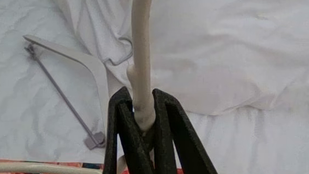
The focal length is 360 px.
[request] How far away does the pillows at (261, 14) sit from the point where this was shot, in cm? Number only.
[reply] 89.8
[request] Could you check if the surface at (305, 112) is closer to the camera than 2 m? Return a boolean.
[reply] true
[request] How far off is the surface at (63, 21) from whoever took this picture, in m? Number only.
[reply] 1.107
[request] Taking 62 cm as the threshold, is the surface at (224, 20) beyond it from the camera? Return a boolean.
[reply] true
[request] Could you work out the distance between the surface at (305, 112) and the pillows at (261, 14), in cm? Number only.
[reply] 34.1
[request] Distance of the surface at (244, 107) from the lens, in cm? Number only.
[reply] 102.6
